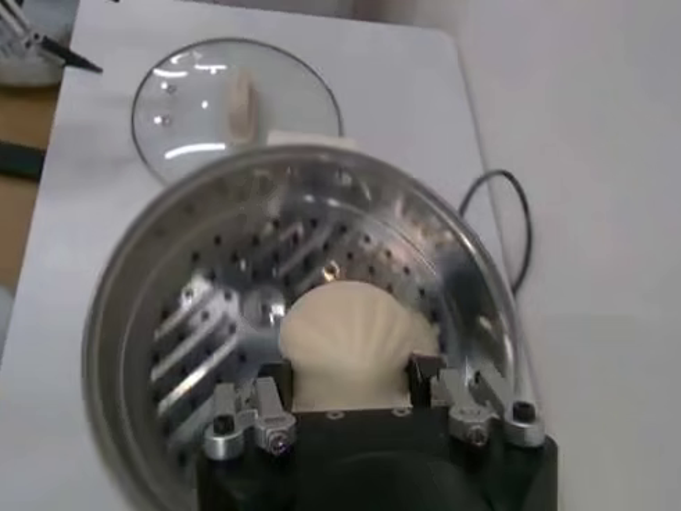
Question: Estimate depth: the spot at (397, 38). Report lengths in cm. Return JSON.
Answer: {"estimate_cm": 75.6}

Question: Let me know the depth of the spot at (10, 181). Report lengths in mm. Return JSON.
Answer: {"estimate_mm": 1302}

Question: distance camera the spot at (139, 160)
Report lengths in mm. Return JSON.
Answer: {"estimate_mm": 583}

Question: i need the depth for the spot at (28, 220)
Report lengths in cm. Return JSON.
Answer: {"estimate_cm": 126.8}

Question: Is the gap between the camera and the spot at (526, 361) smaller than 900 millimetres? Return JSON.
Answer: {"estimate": true}

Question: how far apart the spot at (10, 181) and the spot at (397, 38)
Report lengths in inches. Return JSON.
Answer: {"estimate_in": 47.2}

